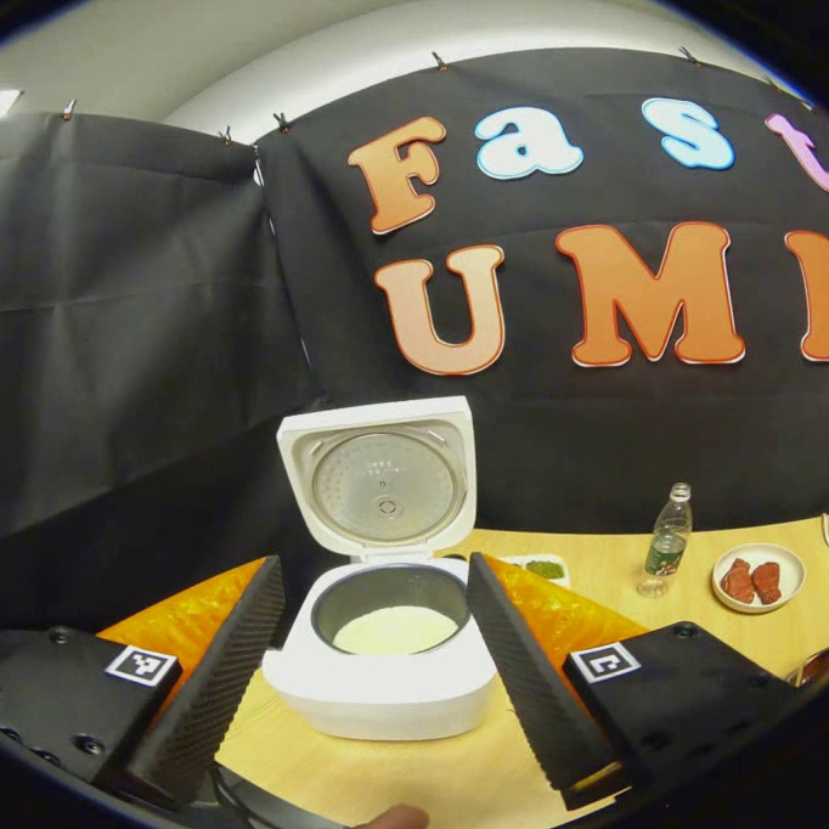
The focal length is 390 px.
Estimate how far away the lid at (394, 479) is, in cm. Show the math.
True size ≈ 23.5 cm
Edge pixels: (293, 490), (474, 472)
Apparent size = √((474 - 293)² + (490 - 472)²) = 182 px
Distance = focal length · true size / apparent size = 390 · 23.5 / 182 = 50.4 cm
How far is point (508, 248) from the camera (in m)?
0.672
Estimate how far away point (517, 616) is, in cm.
9.2
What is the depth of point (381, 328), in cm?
97.8
